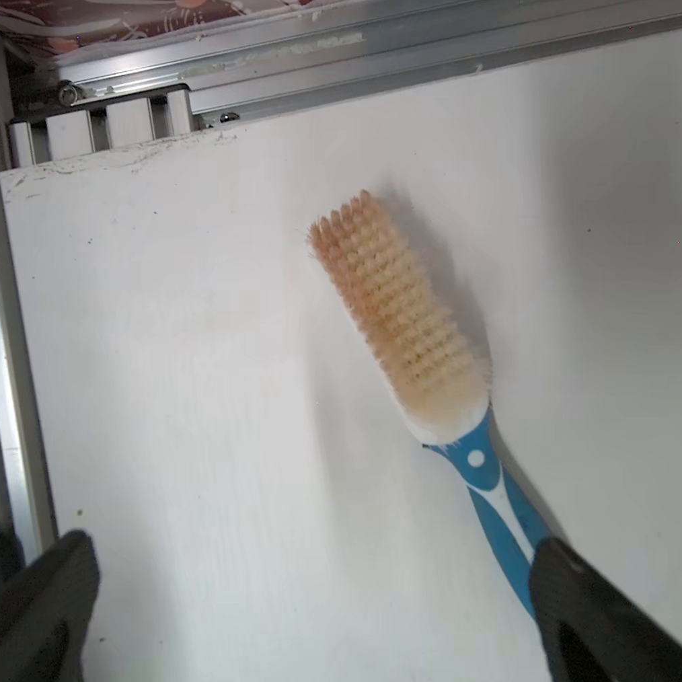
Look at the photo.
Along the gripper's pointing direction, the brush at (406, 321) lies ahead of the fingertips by 3.0 inches.
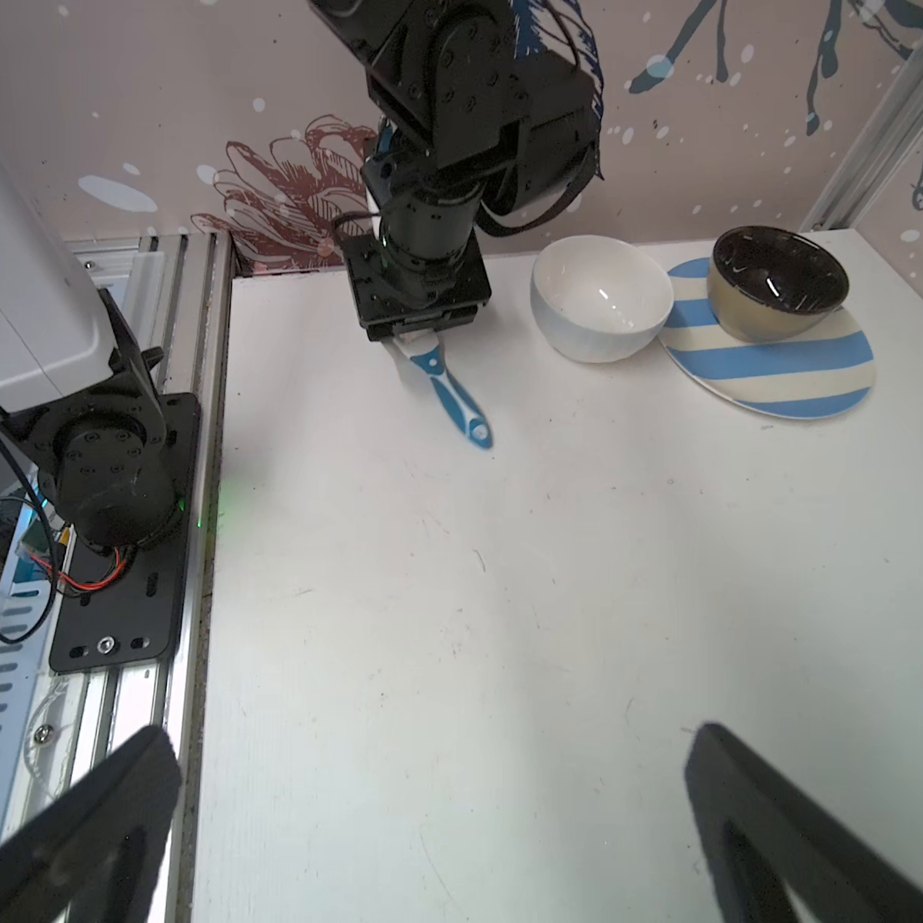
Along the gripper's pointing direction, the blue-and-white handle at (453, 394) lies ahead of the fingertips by 13.8 inches.
